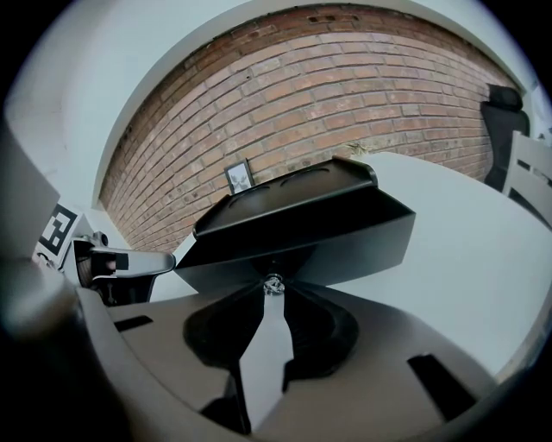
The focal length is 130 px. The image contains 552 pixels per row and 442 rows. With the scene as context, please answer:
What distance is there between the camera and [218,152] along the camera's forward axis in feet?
1.606

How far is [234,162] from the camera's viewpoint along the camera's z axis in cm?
50.8

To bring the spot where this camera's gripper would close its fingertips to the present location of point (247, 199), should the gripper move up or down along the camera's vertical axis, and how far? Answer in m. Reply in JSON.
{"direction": "up", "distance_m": 0.084}

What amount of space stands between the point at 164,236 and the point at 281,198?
1100 millimetres

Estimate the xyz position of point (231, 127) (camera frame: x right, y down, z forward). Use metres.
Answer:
(-0.182, -0.358, 0.436)

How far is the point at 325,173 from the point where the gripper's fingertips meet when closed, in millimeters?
160

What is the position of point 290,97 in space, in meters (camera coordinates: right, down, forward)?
(0.044, -0.431, 0.366)

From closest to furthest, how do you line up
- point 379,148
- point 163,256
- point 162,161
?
point 163,256
point 379,148
point 162,161

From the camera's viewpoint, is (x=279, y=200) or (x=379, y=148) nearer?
(x=279, y=200)

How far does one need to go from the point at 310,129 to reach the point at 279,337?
1.825 ft

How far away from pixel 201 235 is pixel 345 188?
0.622 ft

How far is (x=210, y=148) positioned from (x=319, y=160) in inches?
17.94

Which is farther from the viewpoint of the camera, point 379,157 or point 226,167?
point 226,167

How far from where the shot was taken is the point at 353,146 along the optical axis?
322mm

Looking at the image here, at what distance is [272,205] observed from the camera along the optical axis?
15.6cm

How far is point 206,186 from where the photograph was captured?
22.61 inches

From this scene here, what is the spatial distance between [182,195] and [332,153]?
75.9cm

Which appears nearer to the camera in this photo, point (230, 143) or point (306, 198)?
point (306, 198)

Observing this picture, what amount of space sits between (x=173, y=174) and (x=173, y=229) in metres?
0.396

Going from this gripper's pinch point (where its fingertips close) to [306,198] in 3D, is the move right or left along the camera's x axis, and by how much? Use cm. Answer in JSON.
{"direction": "right", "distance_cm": 3.8}

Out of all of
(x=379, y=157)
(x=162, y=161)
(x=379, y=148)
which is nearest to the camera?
(x=379, y=157)

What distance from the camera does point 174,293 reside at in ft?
0.635

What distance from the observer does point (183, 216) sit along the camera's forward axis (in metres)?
0.680

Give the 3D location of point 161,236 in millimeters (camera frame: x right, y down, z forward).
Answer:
(-908, 146, 812)

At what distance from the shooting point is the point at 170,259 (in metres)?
0.140

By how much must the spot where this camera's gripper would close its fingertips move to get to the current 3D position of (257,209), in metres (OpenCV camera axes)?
(-0.019, -0.064, 0.055)

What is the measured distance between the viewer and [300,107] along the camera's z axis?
38.1 cm
